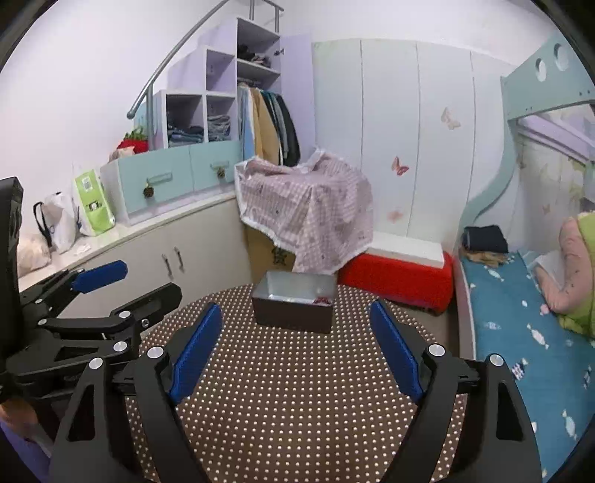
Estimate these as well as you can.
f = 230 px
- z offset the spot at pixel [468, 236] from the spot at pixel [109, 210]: 29.9 centimeters
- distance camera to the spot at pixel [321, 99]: 141.3 centimeters
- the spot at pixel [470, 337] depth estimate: 66.5 centimeters
